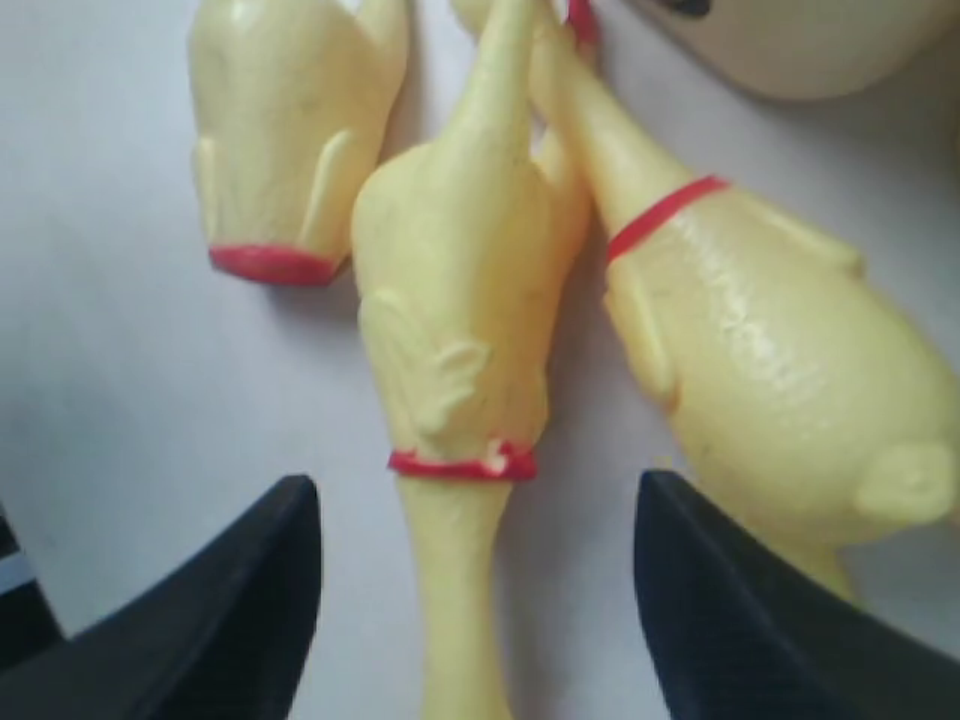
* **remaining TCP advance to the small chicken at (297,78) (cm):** 19
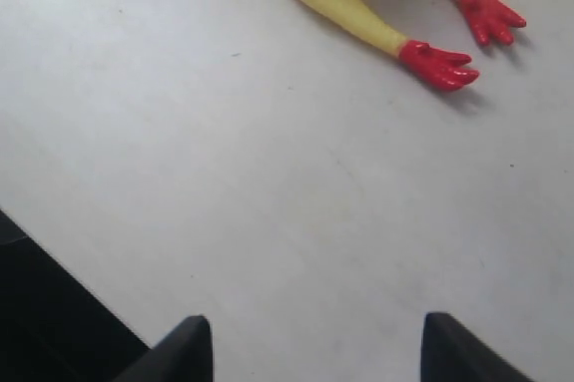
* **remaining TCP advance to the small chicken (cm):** 21
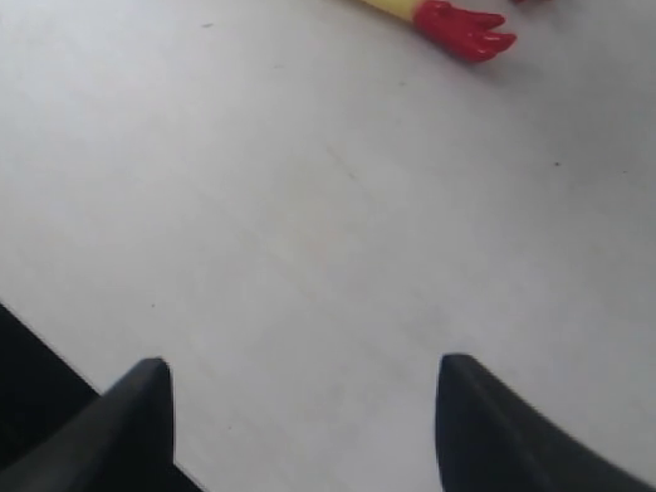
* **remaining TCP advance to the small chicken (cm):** 20
